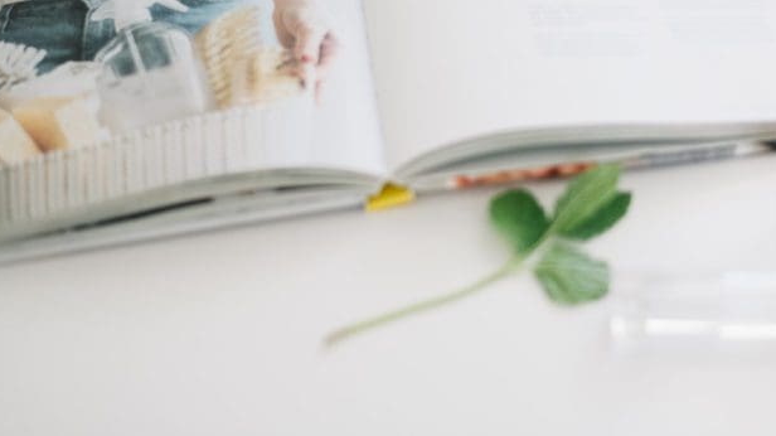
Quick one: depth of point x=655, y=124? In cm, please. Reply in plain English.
Point x=655, y=124 sits about 88.1 cm away.
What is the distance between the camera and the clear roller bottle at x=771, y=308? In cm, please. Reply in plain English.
Approximately 83.0 cm.
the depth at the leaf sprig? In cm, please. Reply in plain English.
85.9 cm.
